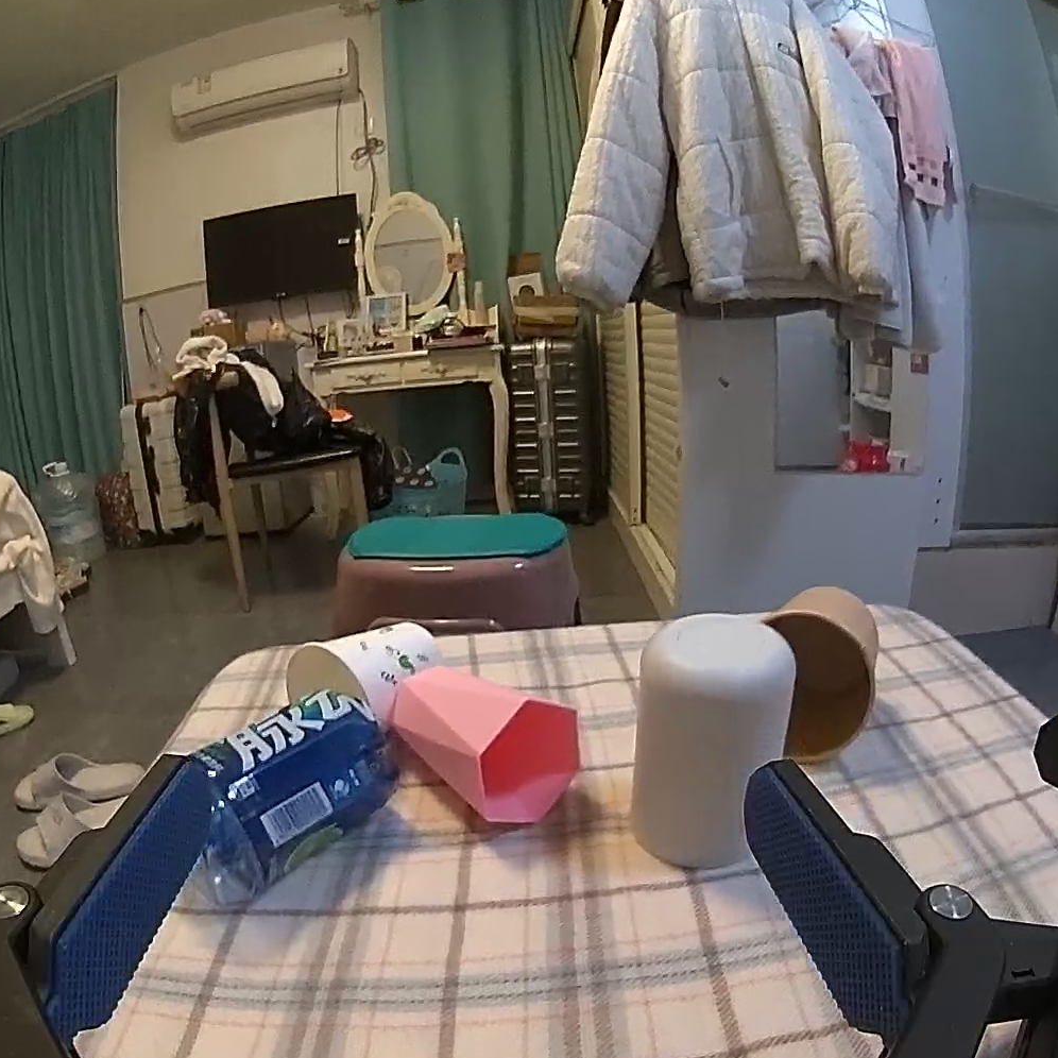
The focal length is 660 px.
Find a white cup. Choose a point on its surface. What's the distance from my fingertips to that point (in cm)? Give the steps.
Where the fingertips would meet: pixel (474, 748), depth ≈ 13.1 cm
White cup: pixel (368, 667), depth ≈ 36.0 cm
Forward = object depth - fingertip depth = 36.0 - 13.1 = 22.9 cm
Right of the fingertips ≈ -6.0 cm
Down from the fingertips ≈ 1.5 cm
Distance = √(forward² + right² + down²) = √(22.9² + (-6.0)² + 1.5²) = 23.7 cm
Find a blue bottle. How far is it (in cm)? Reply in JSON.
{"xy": [302, 772], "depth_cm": 27.7}
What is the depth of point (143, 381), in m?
2.857
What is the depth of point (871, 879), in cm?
6.9
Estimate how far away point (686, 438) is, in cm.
125.5
